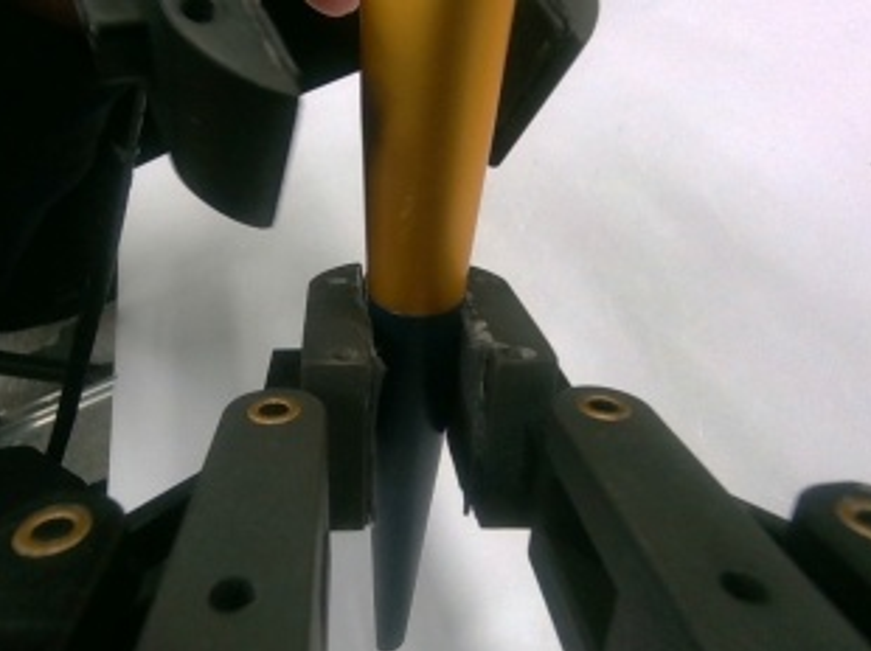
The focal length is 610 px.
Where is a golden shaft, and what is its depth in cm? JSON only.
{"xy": [431, 40], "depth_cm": 6.4}
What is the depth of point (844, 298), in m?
0.197
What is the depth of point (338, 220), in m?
0.313
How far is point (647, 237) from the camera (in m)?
0.241
